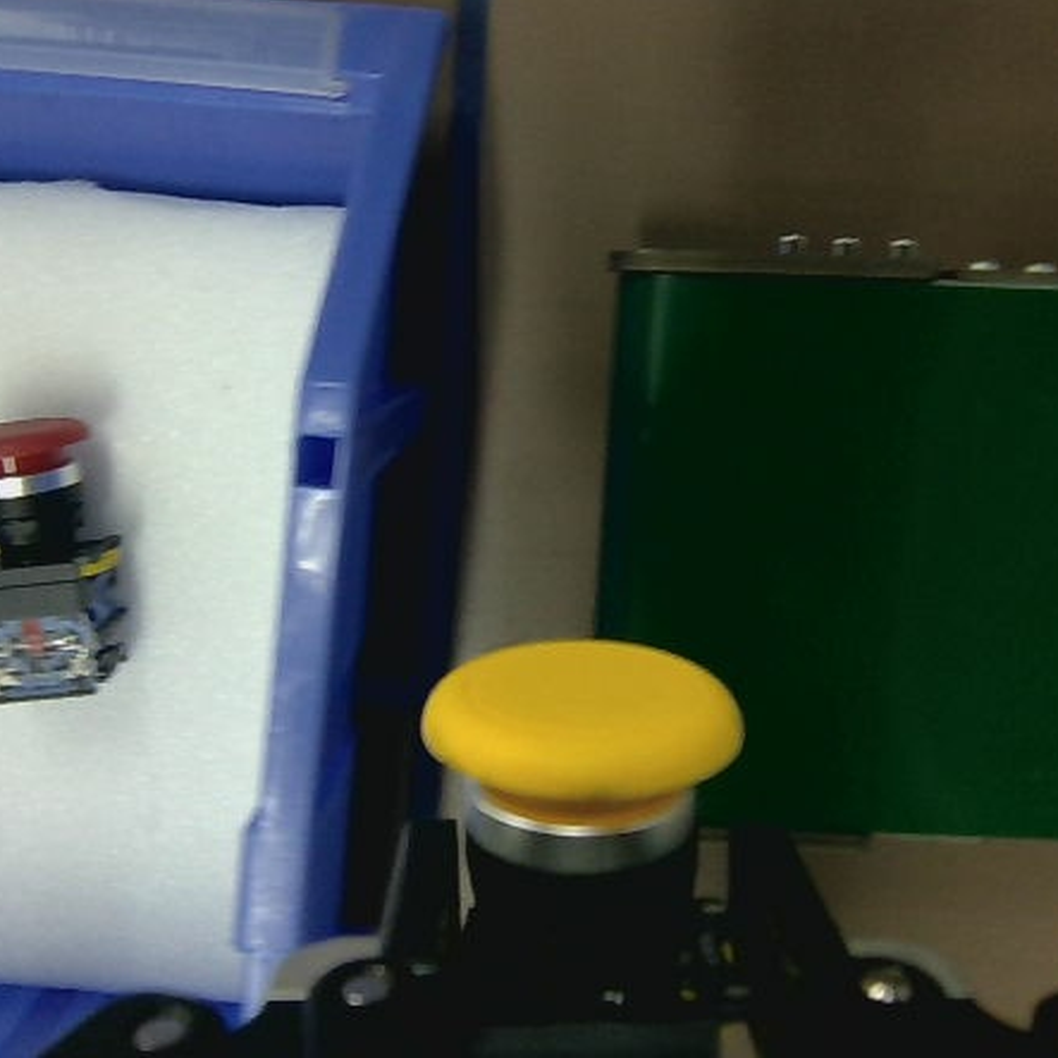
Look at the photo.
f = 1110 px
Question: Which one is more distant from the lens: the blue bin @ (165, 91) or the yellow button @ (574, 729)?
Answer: the blue bin

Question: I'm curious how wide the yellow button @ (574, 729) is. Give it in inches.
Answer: approx. 1.6 in

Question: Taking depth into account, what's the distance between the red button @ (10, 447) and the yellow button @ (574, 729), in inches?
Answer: approx. 8.7 in

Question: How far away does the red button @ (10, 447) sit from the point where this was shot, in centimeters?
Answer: approx. 29.9 cm

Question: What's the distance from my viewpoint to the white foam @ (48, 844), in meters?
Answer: approx. 0.357 m

